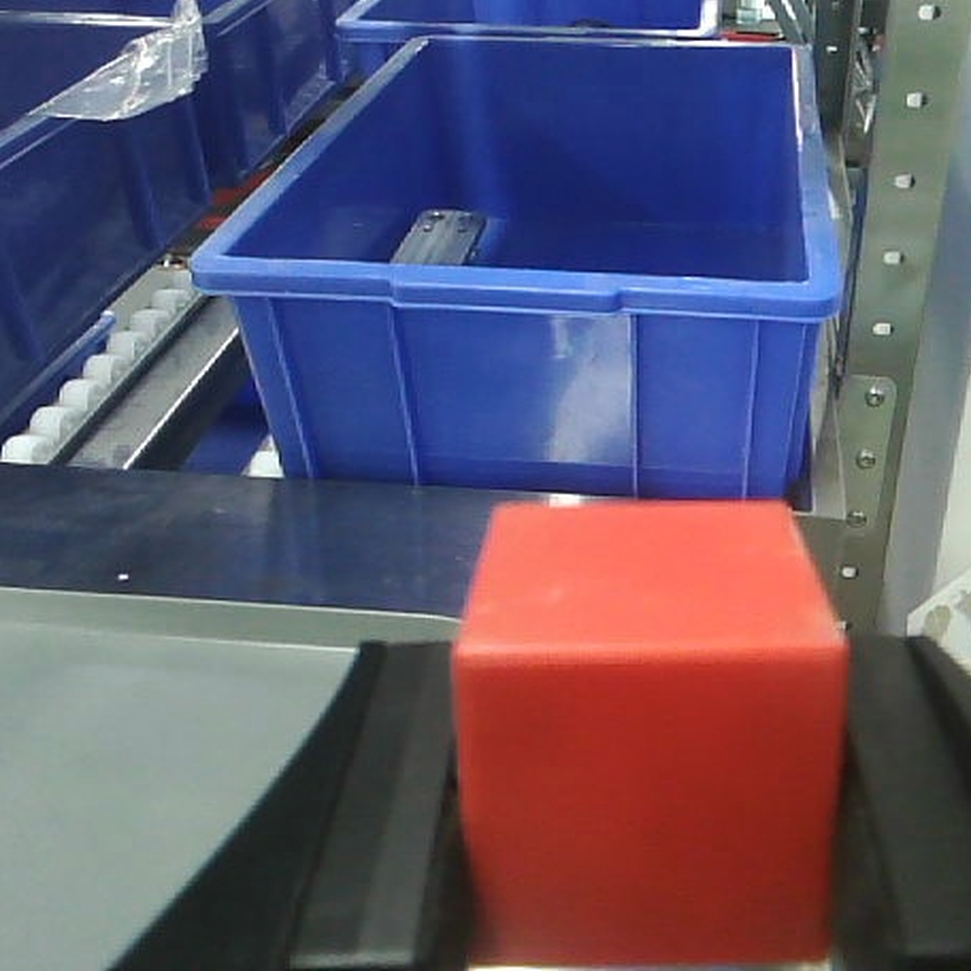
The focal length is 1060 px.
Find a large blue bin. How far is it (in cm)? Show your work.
Location: (622, 341)
Opposite edges: (194, 258), (837, 272)
Size in the image = √((837 − 194)² + (272 − 258)²) = 643 px
True size ≈ 34.4 cm
Distance from the camera = focal length × true size / size in the image = 1060 × 34.4 / 643 = 56.7 cm
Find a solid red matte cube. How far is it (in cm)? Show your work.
Location: (650, 652)
Opposite edges: (458, 733), (842, 733)
Size in the image = 842 − 458 = 384 px
True size ≈ 3.2 cm
Distance from the camera = focal length × true size / size in the image = 1060 × 3.2 / 384 = 8.8 cm
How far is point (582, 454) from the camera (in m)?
0.624
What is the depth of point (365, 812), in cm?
8.5
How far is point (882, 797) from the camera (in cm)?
8.6
